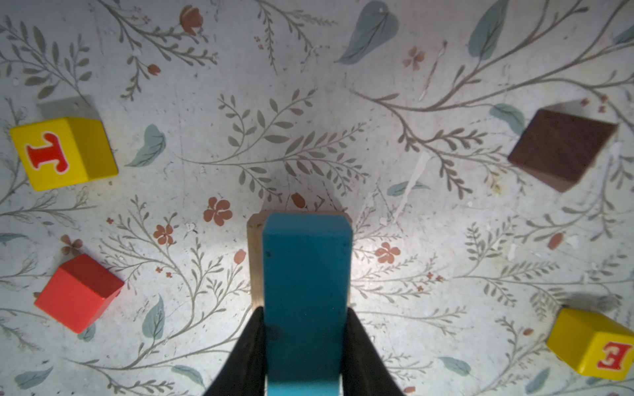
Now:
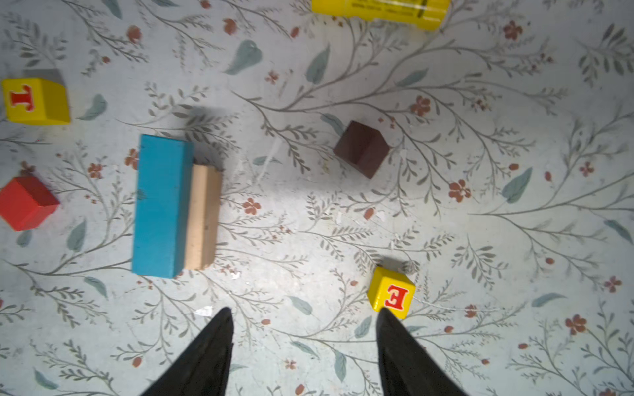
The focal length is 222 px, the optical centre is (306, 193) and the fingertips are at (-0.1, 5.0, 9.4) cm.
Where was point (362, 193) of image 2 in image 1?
[547, 215]
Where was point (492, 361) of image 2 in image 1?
out of view
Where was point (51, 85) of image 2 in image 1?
[83, 125]
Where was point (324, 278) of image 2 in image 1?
[488, 330]
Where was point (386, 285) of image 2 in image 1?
[602, 342]
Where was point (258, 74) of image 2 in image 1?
[392, 56]
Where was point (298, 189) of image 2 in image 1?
[454, 222]
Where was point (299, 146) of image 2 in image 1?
[456, 160]
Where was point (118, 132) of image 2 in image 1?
[188, 177]
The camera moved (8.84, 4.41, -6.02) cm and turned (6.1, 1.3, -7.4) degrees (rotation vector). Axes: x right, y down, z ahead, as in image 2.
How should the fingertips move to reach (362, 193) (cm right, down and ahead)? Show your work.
In image 1: (547, 215)
Lens distortion: small
Corrected for the turn = (547, 215) rotated by (-6.1, -1.3, 7.4) degrees = (535, 269)
Disparity in x = 535 - 362 = 173 px
Pixels from centre = 535 - 306 = 229 px
Depth = (focal length · move right - pixels from centre · move ahead) / disparity = (222 · 8.84 - 229 · (-6.02)) / 173 = (1962.48 - (-1378.58)) / 173 = 3341.06 / 173 = 19.3 cm
Right of the camera = (x - centre x) · depth / focal length = (362 - 306) · 19.3 / 222 = 4.9 cm
Down from the camera = (y - centre y) · depth / focal length = (193 - 193) · 19.3 / 222 = 0.0 cm
Offset = (right, down, depth) - fingertips = (4.9, 0.0, 19.3) - (-0.1, 5.0, 9.4) = (5.0, -5.0, 9.9) cm
Between the fingers? no
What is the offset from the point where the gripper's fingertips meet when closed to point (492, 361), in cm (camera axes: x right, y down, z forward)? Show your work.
In image 1: out of view, so can't triangulate
Depth by eye ≈ 20.7 cm
Right of the camera ≈ 17.4 cm
Down from the camera ≈ 14.7 cm
Offset = (right, down, depth) - fingertips = (17.4, 14.7, 20.7) - (-0.1, 5.0, 9.4) = (17.5, 9.7, 11.3) cm
Between the fingers? no
